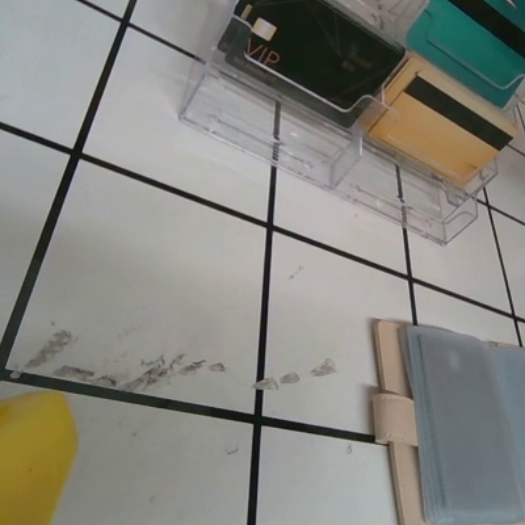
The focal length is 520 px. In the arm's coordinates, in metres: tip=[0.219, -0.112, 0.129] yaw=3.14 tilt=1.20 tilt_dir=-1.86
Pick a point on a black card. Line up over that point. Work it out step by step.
Black card: at (322, 51)
Where the gripper would land: (116, 507)
Gap right in the image: about 0.040 m
Gap up in the image: about 0.215 m
Image right, in the arm's axes = (cos(yaw), sin(yaw)) = (cos(3.14), sin(3.14)) = (-1.000, 0.002)
Image up, in the arm's axes = (-sin(yaw), cos(yaw)) = (-0.002, -1.000)
Move = gap right * image right + gap up * image up = 0.040 * (-1.000, 0.002) + 0.215 * (-0.002, -1.000) = (-0.040, -0.215) m
New position = tip + move = (0.219, -0.112) + (-0.040, -0.215) = (0.179, -0.327) m
Distance to move = sqrt((-0.040)^2 + (-0.215)^2) = 0.219 m
Lined up before moving (within 0.02 m)? 0.219 >= 0.02, so no
